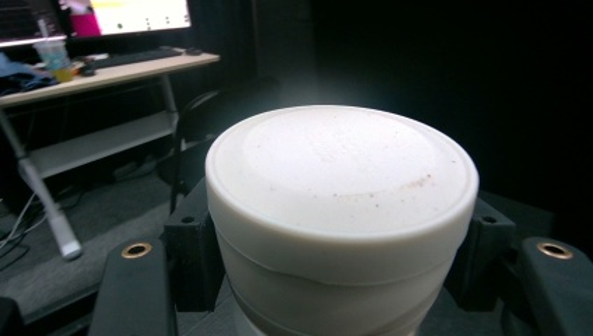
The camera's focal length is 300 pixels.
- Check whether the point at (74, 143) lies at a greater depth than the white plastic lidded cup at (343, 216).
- yes
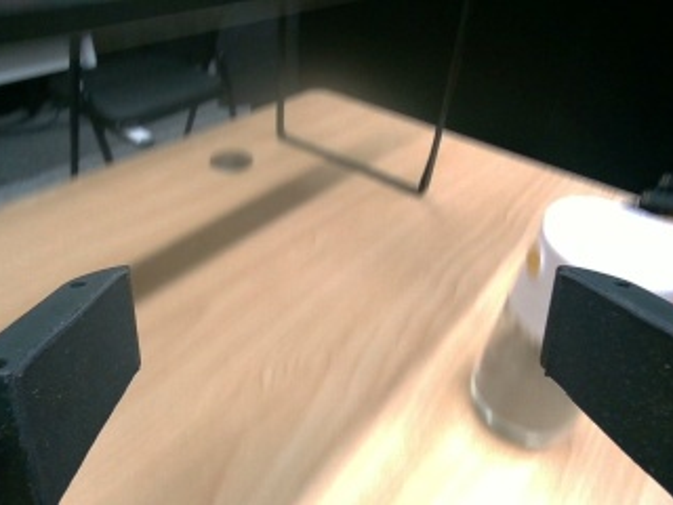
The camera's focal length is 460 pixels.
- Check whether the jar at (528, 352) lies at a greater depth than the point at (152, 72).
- no
